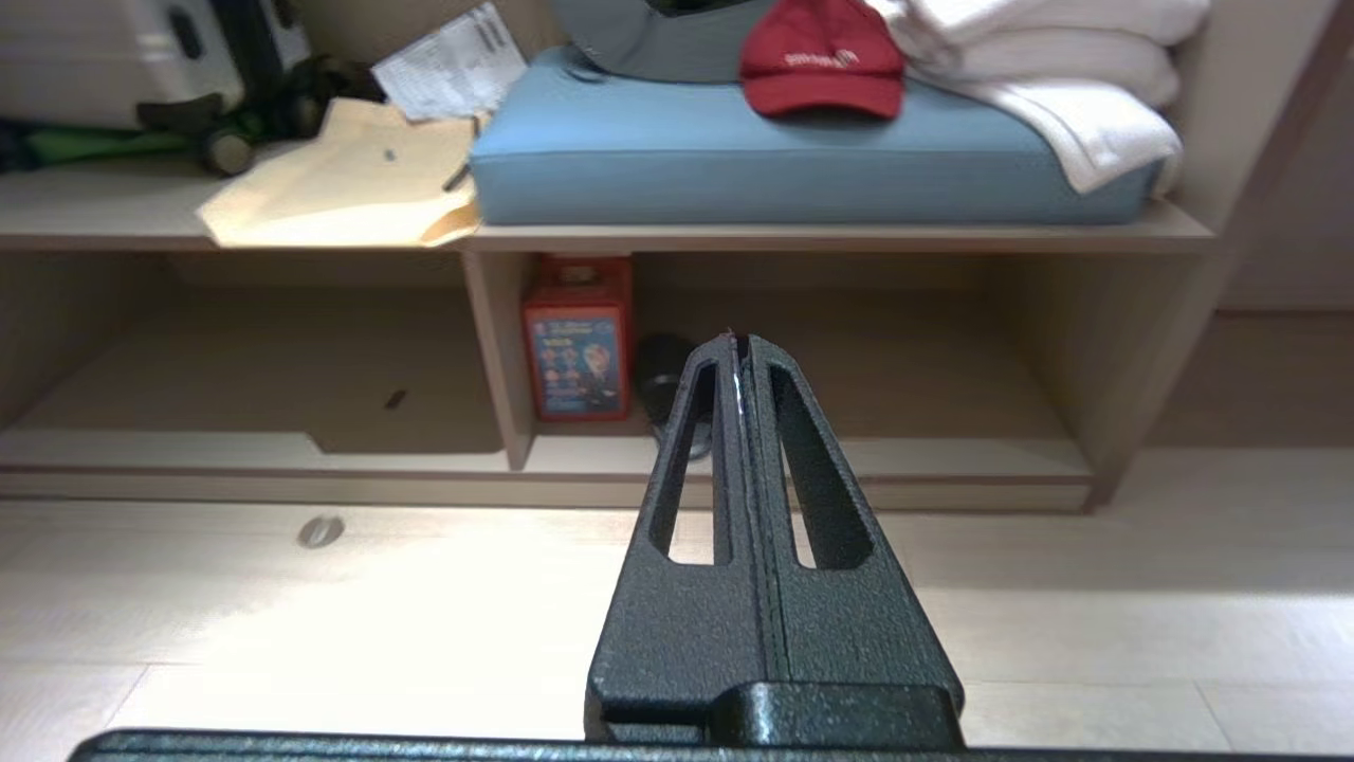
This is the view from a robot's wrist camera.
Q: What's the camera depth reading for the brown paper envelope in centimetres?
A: about 84.4 cm
